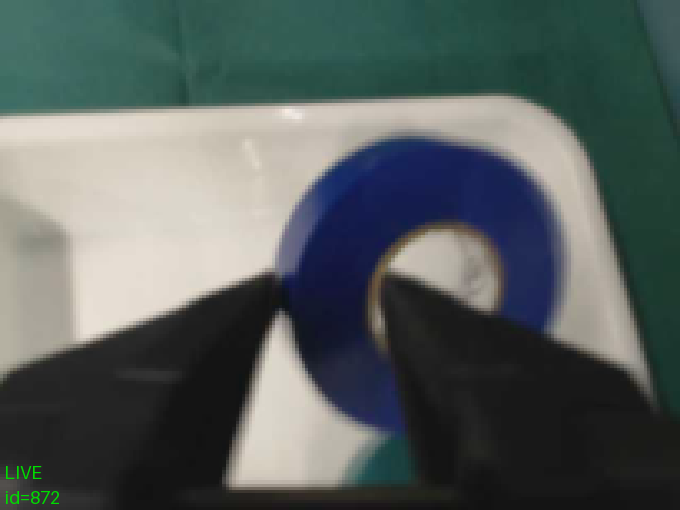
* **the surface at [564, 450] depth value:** 3.1 inches
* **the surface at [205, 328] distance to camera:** 4.6 inches
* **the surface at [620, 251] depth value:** 11.4 inches
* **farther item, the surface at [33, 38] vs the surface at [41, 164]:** the surface at [33, 38]
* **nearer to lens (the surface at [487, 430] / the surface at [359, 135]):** the surface at [487, 430]
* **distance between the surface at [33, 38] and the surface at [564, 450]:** 10.0 inches
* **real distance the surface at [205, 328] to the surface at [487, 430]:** 2.1 inches
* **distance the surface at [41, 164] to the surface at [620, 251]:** 8.9 inches
